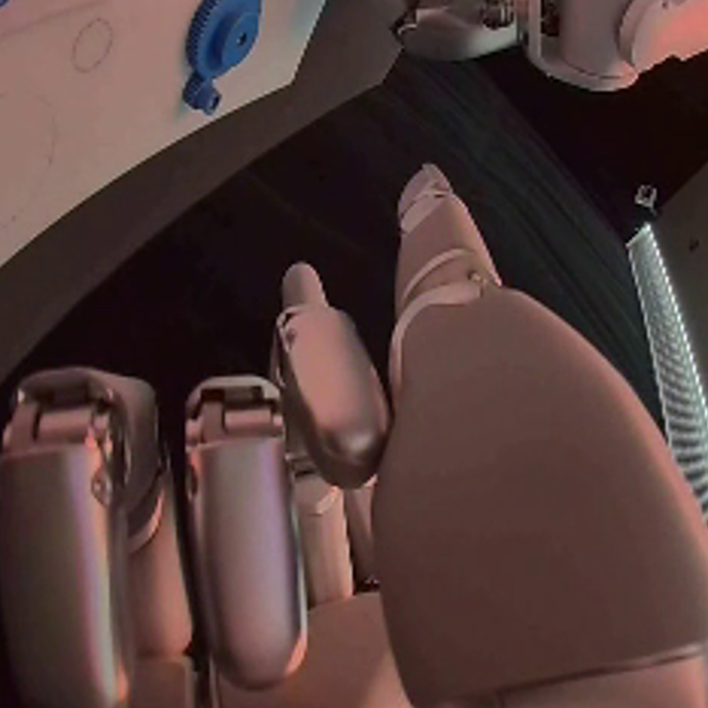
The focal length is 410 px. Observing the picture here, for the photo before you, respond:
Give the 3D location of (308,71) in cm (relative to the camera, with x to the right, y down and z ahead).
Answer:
(-5.9, -26.0, 43.1)

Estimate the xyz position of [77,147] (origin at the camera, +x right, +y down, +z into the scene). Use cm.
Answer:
(-16.2, -9.2, 19.8)

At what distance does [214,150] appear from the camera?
0.359 meters

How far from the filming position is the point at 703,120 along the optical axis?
6.310 feet

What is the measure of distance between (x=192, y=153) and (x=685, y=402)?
7.663ft

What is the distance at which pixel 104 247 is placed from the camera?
11.26 inches

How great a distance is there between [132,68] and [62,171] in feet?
0.201

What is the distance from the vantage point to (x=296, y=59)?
37.6 cm

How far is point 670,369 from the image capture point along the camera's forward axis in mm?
1836

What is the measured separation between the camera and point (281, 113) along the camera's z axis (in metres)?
0.448

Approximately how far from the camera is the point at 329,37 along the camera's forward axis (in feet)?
1.369

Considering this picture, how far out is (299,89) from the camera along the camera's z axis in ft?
1.455

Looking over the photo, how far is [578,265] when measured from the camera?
1717mm

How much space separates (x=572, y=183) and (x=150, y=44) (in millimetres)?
2575

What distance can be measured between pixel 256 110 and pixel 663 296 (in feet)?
8.635

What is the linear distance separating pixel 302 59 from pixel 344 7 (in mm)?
70

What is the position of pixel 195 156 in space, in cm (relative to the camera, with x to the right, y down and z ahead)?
(-14.3, -13.8, 33.6)
